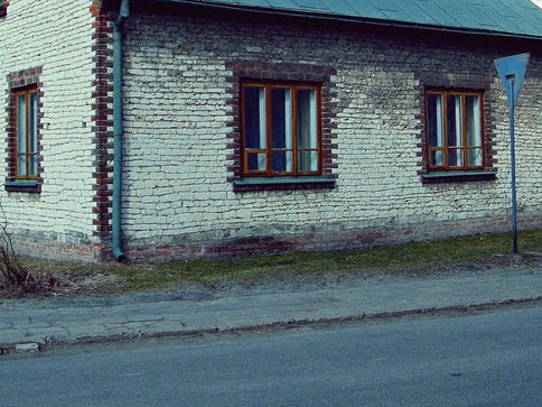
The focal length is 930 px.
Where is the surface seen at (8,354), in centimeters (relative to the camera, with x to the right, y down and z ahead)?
(-231, 132, 840)

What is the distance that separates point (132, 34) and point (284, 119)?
3.04 m

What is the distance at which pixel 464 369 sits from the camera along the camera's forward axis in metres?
7.18

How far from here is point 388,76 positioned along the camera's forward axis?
1629cm

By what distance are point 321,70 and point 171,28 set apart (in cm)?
282

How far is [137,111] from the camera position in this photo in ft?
44.6

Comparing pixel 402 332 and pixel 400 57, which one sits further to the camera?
pixel 400 57

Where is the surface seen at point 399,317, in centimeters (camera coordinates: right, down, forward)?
(136, 120, 992)

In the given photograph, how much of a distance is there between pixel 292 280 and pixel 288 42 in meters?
4.65

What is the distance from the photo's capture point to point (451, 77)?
17.2 m

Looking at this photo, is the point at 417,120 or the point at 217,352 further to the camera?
the point at 417,120

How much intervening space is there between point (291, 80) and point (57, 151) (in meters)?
3.88

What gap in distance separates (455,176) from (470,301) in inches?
281

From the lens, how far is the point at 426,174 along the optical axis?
1690cm

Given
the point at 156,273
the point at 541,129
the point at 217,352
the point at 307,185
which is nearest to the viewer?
the point at 217,352

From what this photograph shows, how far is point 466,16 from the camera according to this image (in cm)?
1753

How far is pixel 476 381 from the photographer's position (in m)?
6.75

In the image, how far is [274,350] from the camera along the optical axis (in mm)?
8226

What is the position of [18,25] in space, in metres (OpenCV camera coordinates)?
(-4.35, -3.07, 15.99)

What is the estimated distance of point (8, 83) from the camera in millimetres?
16279

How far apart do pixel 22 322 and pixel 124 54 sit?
16.7ft

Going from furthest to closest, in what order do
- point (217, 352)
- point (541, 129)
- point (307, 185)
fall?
point (541, 129), point (307, 185), point (217, 352)

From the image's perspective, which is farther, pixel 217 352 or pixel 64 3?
pixel 64 3
